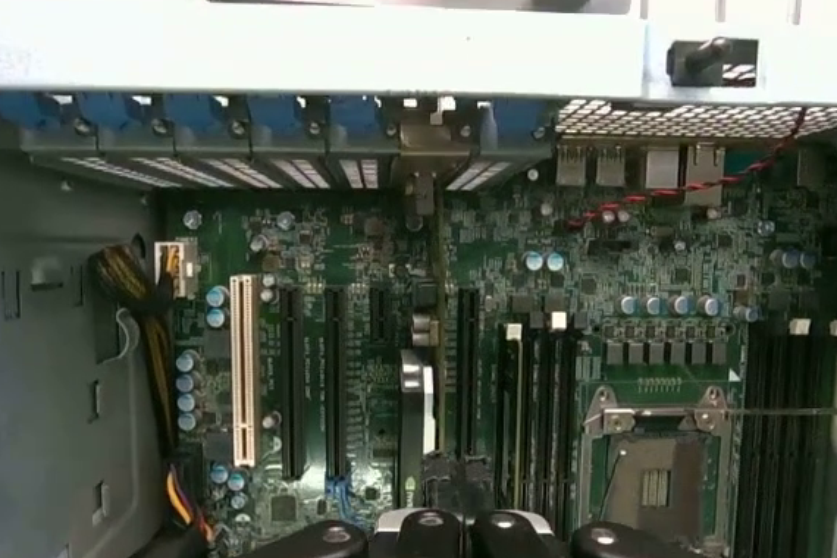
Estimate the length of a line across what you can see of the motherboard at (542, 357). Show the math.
True size ~ 27.5 cm
Endpoints: (177, 359), (748, 357)
Size in pixels = sqrt((748 - 177)**2 + (359 - 357)**2) = 571 px
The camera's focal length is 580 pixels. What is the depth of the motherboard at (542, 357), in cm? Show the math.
Distance = focal length * true size / size in pixels = 580 * 27.5 / 571 = 27.9 cm
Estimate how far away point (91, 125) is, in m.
0.15
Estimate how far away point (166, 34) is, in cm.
11.2
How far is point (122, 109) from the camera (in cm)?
14.1
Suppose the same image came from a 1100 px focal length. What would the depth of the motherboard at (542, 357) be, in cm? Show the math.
Distance = focal length * true size / size in pixels = 1100 * 27.5 / 571 = 53.0 cm
